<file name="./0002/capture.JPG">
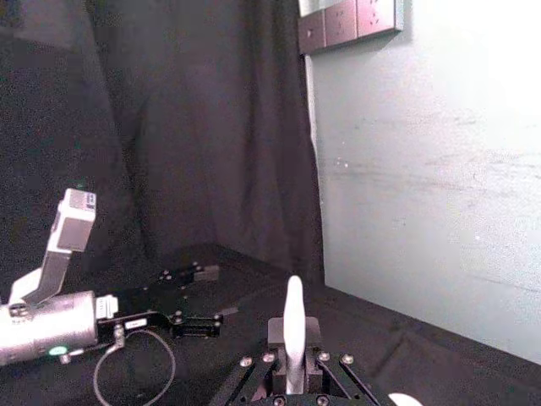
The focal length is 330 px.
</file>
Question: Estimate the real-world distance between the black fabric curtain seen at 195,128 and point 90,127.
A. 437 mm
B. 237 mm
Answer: B

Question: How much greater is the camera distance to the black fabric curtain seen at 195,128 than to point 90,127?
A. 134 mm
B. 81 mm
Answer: A

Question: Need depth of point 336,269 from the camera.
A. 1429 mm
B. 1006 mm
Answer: B

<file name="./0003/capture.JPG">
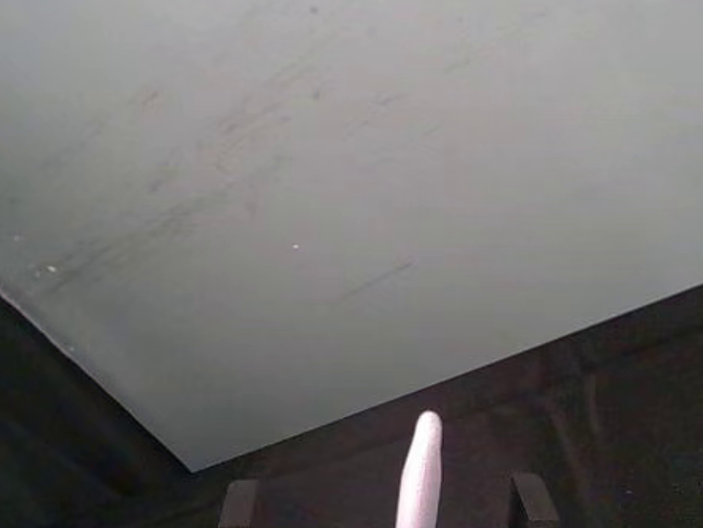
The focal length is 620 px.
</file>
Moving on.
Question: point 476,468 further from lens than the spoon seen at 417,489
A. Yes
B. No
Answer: A

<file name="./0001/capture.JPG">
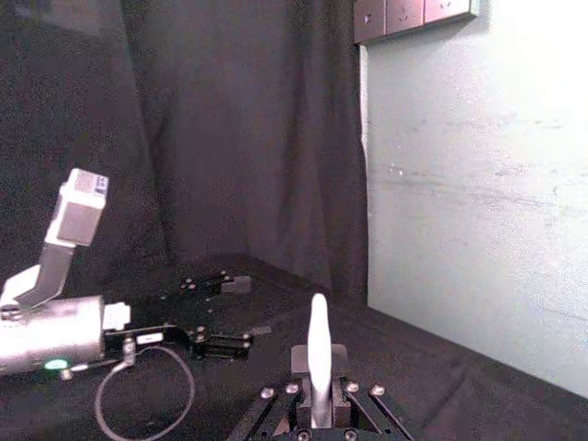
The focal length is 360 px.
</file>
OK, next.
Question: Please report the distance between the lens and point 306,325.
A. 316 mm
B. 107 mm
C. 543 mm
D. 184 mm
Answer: C

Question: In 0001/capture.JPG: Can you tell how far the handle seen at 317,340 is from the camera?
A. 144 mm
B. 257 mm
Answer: A

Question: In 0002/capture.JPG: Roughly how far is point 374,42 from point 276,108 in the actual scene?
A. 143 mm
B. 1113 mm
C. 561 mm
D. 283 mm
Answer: D

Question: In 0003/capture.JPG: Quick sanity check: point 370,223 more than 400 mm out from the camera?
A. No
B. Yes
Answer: B

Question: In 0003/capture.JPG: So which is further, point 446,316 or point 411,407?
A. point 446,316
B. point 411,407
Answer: A

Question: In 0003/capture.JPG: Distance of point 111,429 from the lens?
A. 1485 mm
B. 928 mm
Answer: B

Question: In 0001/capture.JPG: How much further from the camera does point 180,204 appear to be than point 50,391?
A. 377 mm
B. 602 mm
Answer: A

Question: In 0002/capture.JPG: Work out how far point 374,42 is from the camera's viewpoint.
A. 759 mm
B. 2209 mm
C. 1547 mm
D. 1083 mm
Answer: A

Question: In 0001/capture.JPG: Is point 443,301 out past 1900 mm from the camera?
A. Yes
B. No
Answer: B

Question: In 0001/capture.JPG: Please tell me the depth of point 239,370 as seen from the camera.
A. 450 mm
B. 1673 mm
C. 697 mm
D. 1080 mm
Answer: A

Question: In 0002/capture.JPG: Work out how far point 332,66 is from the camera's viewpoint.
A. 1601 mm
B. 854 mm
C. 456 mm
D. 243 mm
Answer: B

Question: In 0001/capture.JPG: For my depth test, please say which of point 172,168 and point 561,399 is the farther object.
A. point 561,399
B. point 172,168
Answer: B

